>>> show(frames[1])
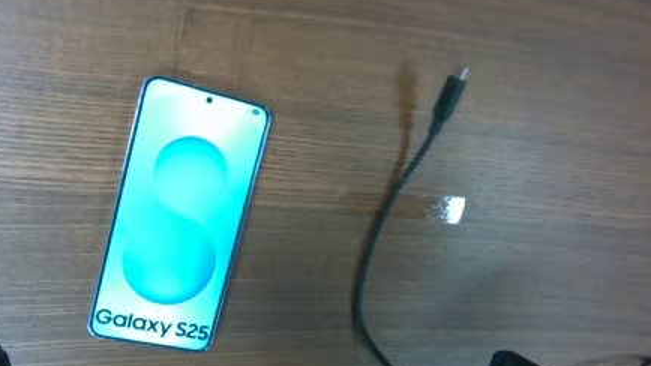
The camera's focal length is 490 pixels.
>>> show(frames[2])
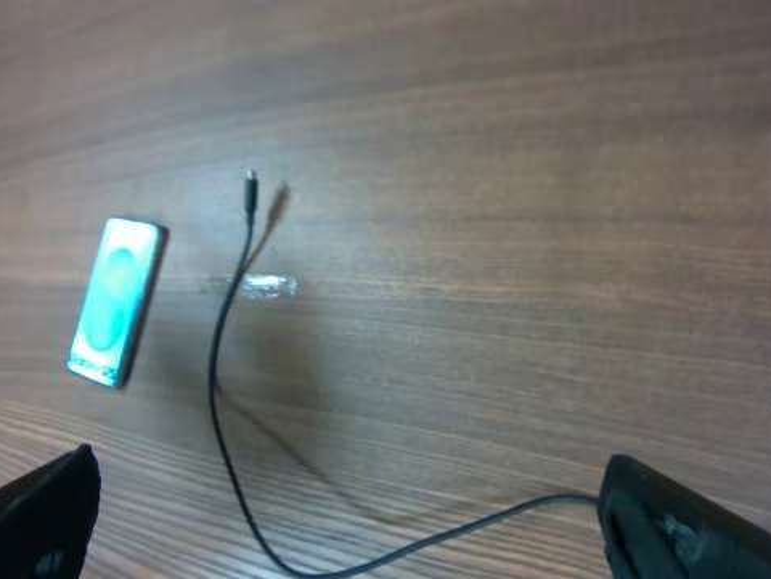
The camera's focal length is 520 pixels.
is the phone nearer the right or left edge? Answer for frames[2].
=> left
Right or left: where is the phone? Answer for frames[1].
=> left
